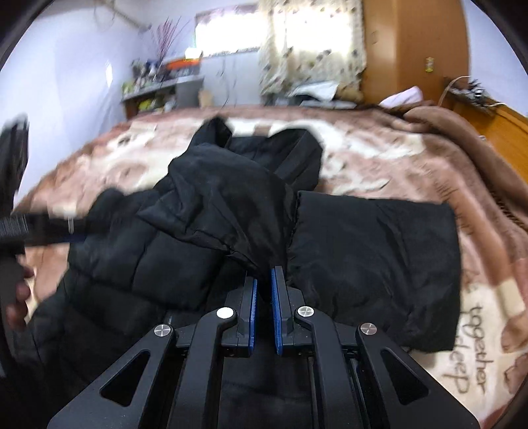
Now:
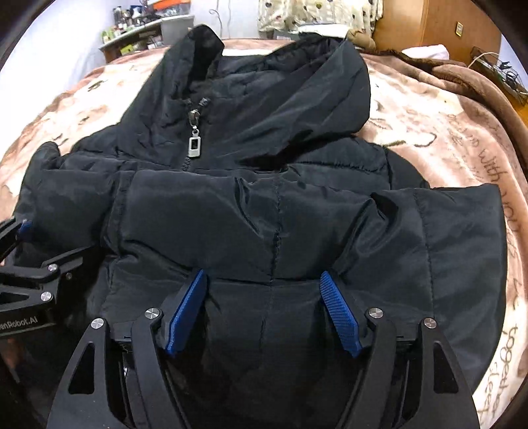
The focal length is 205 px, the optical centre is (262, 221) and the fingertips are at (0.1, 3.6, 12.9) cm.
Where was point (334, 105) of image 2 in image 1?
[298, 174]
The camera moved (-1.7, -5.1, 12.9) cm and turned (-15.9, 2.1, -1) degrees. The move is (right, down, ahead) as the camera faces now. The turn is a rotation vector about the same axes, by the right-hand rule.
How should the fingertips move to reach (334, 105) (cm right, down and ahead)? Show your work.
Match in image 1: (298, 174)
Lens distortion: too large to triangulate
Estimated depth ≈ 14.4 cm
Right of the camera ≈ 6.0 cm
Down from the camera ≈ -9.8 cm
From the fingertips = (right, down, depth) − fingertips = (6.0, -9.8, 14.4) − (0.1, 3.6, 12.9) = (5.9, -13.4, 1.5) cm
Between the fingers? no
